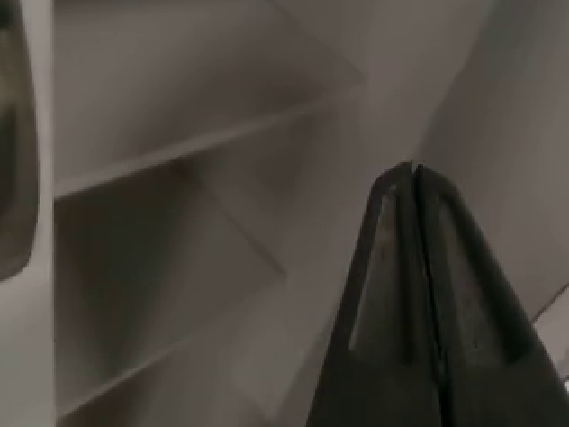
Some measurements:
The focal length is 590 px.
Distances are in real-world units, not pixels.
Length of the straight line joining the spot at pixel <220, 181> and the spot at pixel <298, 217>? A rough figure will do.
10 centimeters
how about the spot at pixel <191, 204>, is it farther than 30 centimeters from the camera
Yes
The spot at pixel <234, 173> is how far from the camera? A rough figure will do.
52 centimeters
